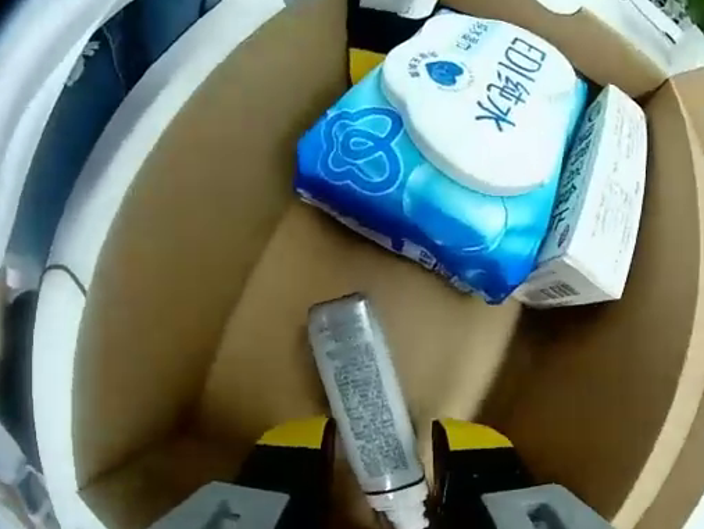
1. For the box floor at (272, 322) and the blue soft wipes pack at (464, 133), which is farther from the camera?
That's the box floor.
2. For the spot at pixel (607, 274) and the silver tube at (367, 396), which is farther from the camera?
That's the silver tube at (367, 396).
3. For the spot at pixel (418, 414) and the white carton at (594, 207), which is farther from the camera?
That's the spot at pixel (418, 414).
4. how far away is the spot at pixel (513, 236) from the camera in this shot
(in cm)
About 8.5 centimeters from the camera.
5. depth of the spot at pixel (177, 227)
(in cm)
Roughly 8.2 centimeters from the viewpoint.
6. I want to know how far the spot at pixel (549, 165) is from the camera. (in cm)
I'd estimate 7.8 centimeters.
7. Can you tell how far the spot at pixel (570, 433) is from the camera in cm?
Approximately 6.7 centimeters.
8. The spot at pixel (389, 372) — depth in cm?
9.6 centimeters or so.
